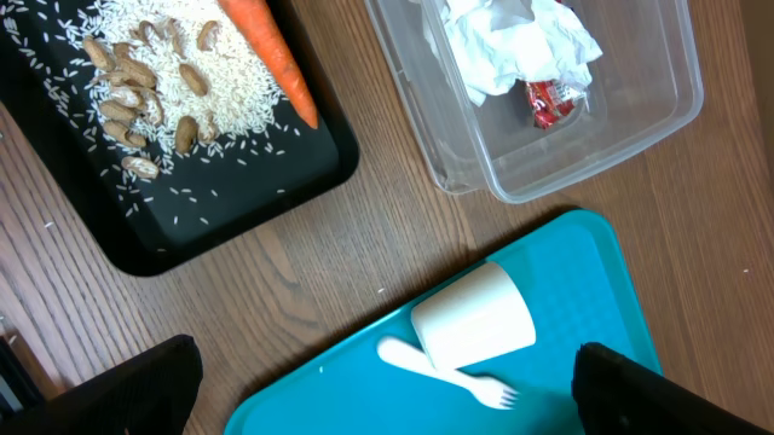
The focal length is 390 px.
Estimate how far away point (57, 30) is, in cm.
26.7
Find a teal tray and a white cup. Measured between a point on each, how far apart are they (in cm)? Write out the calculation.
Teal tray: at (347, 394), depth ≈ 35.6 cm
White cup: at (472, 320), depth ≈ 31.9 cm
Gap in the image plane ≈ 13.0 cm
Depth gap = 35.6 − 31.9 = 3.7 cm
Straight-line distance = √(gap in the image plane² + depth gap²) = √(13.0² + 3.7²) = 13.5 cm
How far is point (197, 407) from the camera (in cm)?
32.5
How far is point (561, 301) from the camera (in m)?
0.403
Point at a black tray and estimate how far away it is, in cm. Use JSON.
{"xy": [146, 243], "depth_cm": 29.9}
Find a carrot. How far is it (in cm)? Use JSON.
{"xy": [278, 58], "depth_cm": 28.3}
